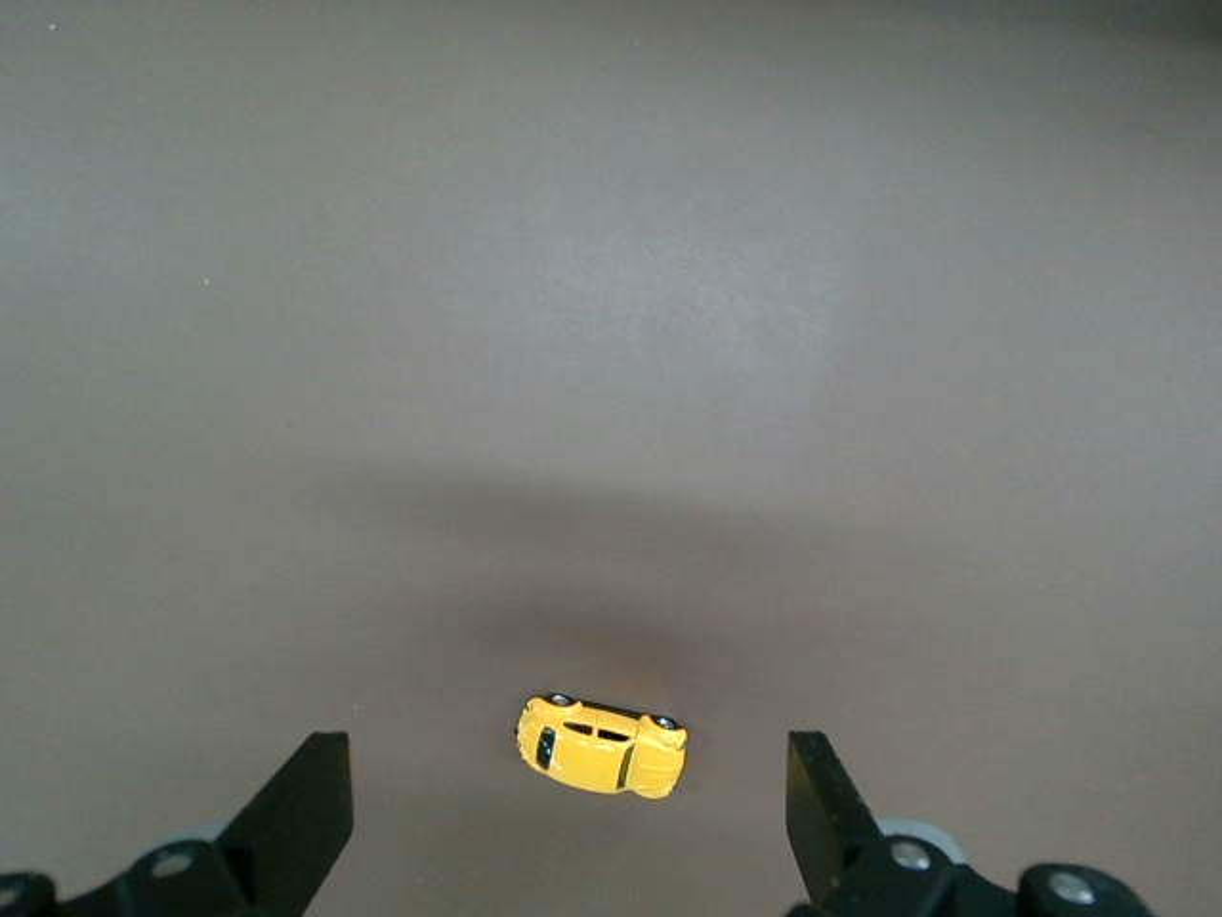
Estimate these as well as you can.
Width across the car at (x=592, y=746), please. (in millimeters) ~51 mm
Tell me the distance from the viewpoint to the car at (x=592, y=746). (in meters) ~0.439 m
